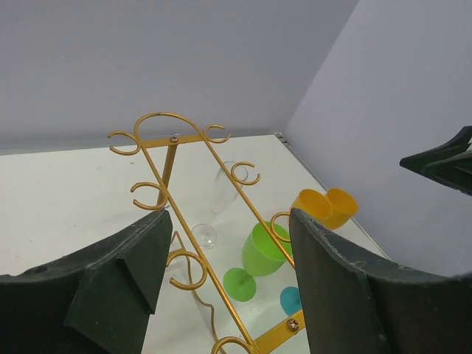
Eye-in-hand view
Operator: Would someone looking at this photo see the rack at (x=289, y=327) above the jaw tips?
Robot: no
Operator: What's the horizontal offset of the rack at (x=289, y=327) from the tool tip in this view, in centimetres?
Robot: right 4.5 centimeters
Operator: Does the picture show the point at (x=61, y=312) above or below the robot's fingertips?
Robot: below
